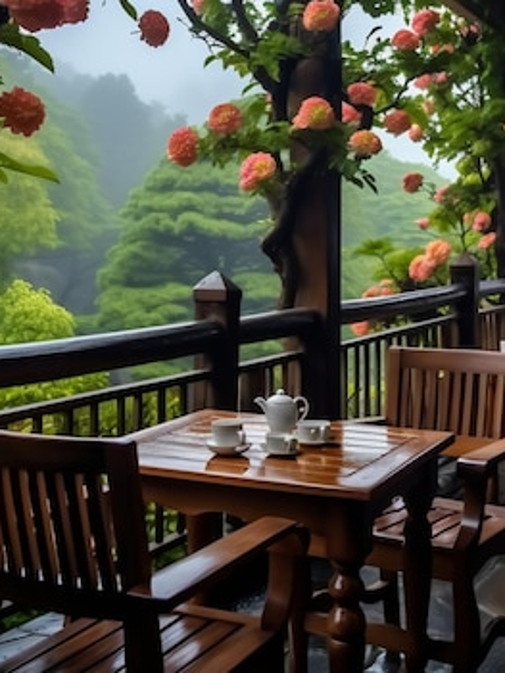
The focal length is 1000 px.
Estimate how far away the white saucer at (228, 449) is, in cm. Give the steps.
Endpoints: (206, 445), (250, 447)
True size ~ 10.5 cm
Apparent size = sqrt((250 - 206)**2 + (447 - 445)**2) = 44 px
Distance from the camera = focal length * true size / apparent size = 1000 * 10.5 / 44 = 238.6 cm
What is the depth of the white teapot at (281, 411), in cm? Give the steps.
Endpoints: (255, 403), (309, 403)
True size ~ 13.2 cm
Apparent size = 309 - 255 = 54 px
Distance from the camera = focal length * true size / apparent size = 1000 * 13.2 / 54 = 244.4 cm
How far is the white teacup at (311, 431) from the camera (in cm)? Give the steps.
Endpoints: (296, 432), (330, 432)
True size ~ 8.6 cm
Apparent size = 330 - 296 = 34 px
Distance from the camera = focal length * true size / apparent size = 1000 * 8.6 / 34 = 252.9 cm
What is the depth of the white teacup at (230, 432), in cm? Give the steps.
Endpoints: (211, 432), (245, 432)
True size ~ 8.0 cm
Apparent size = 245 - 211 = 34 px
Distance from the camera = focal length * true size / apparent size = 1000 * 8.0 / 34 = 235.3 cm
